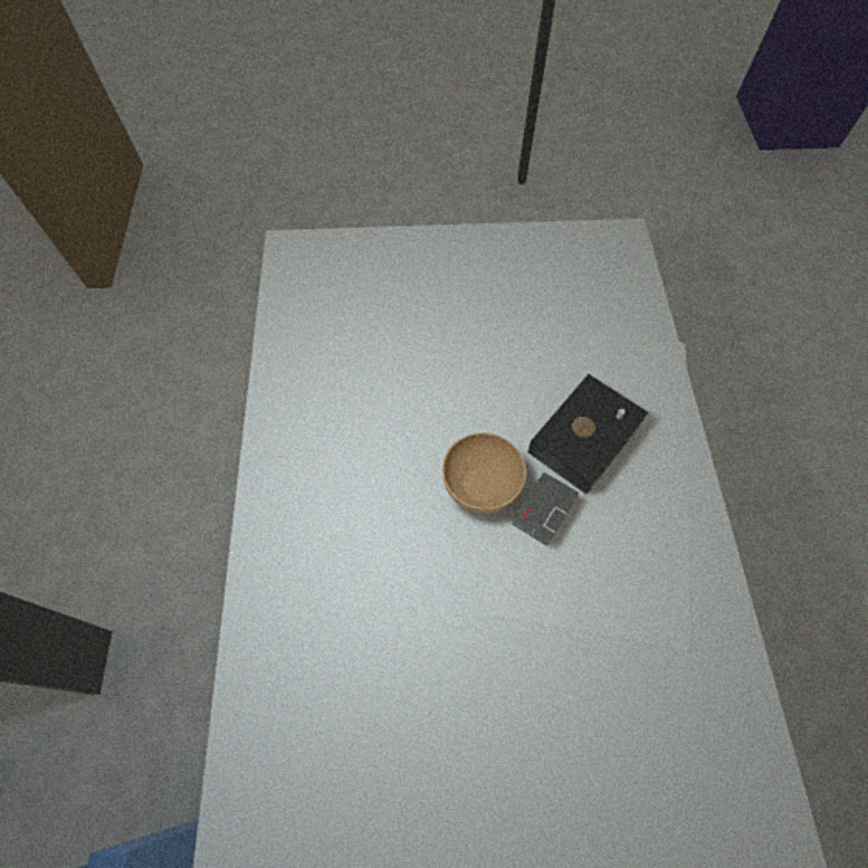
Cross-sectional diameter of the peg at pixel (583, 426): 0.044 meters
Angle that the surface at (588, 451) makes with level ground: 0 degrees
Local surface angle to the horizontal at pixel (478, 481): 0 degrees
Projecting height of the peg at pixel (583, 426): 0.007 meters
